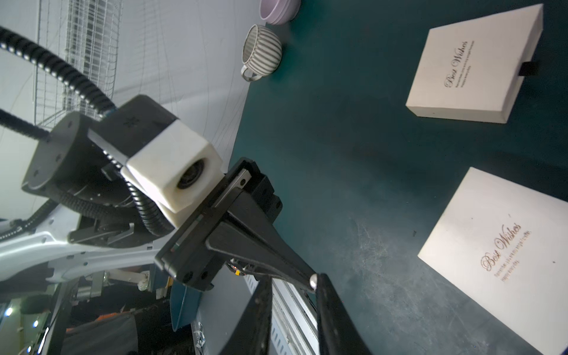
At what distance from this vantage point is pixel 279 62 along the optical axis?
1.681 feet

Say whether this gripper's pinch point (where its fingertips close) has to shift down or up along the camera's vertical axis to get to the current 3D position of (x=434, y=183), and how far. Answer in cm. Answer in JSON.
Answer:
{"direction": "up", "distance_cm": 4.1}

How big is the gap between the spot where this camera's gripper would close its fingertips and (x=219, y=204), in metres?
0.079

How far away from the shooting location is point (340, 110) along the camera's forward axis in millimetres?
341

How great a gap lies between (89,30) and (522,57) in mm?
700

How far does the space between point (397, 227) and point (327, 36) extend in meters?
0.349

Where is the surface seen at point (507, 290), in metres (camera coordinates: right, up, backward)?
(0.167, -0.082, -0.150)

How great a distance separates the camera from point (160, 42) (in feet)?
1.671

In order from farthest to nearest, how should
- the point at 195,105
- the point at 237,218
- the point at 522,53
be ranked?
the point at 195,105, the point at 522,53, the point at 237,218

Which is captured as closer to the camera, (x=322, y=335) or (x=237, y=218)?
(x=322, y=335)

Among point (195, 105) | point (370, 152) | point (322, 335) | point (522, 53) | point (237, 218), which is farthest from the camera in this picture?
point (195, 105)

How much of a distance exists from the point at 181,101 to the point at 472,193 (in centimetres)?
65.9

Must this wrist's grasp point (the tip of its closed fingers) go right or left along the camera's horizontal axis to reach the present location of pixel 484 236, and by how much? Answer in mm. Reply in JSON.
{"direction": "right", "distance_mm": 162}

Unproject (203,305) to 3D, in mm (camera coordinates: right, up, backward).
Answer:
(-290, -426, -693)

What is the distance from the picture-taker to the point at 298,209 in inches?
15.22

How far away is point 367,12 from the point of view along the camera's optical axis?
32.7cm

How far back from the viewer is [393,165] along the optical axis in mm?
262

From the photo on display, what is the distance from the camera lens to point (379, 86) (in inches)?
11.55

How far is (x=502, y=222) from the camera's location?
157mm

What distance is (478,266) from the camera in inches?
6.44

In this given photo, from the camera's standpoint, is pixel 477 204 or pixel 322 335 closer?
pixel 322 335

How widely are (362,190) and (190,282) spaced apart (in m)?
0.237

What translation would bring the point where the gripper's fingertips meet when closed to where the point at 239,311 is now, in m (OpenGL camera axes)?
(-0.120, -0.272, -0.407)

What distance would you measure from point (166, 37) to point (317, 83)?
41.9 cm

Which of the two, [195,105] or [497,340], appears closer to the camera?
[497,340]

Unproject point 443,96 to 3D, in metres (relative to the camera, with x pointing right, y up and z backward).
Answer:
(0.157, 0.073, -0.199)

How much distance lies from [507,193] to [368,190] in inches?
5.46
